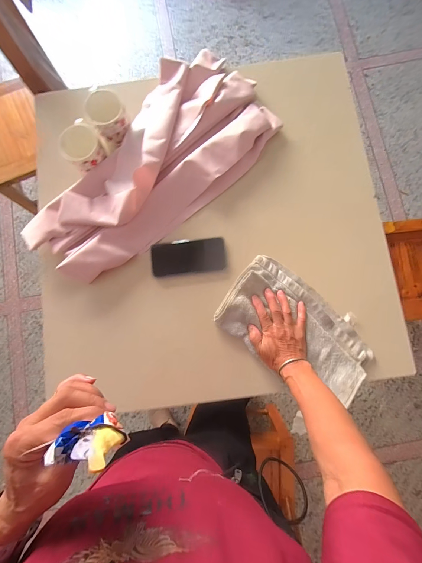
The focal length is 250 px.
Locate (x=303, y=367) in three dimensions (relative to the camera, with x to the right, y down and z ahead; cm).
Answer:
(17.4, 16.2, 47.1)

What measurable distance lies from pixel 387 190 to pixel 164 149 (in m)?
1.224

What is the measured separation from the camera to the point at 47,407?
250 millimetres

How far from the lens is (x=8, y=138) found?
2.844 feet

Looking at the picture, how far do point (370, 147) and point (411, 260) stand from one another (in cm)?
71.8

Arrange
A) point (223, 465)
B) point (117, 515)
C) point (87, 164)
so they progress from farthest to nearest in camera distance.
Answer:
point (87, 164), point (223, 465), point (117, 515)

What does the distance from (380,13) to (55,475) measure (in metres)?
2.236

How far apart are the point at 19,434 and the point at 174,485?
17.8cm

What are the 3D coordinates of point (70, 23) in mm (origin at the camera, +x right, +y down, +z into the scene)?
(-736, -1351, 1310)

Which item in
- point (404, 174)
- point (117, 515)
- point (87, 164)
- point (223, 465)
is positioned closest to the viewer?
point (117, 515)

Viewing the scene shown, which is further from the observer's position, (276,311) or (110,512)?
(276,311)

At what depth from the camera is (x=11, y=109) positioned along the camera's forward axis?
878 millimetres

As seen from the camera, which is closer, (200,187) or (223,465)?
(223,465)

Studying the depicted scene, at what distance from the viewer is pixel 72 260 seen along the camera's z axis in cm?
53.1

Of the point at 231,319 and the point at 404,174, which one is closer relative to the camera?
the point at 231,319

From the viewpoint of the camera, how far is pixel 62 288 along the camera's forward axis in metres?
0.552

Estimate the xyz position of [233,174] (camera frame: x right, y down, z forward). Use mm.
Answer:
(51, -245, 574)

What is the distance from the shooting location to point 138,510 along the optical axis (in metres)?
0.264

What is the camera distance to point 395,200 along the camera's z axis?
4.088 ft

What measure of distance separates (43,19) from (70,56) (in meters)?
0.260

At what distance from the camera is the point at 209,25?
133.8 centimetres

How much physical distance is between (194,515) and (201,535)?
0.022 meters

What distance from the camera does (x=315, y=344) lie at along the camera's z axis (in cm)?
53.1
